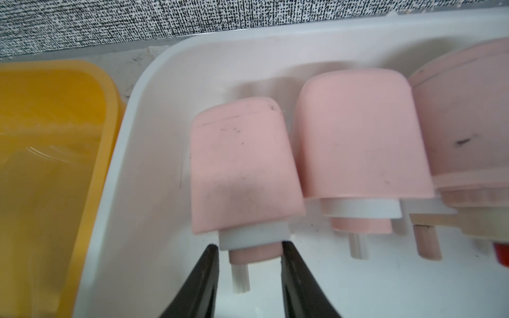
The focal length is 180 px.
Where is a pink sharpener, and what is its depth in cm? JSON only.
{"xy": [358, 139], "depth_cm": 8.6}
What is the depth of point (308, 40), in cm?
11.1
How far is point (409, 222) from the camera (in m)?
0.14
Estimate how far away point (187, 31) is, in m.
0.24
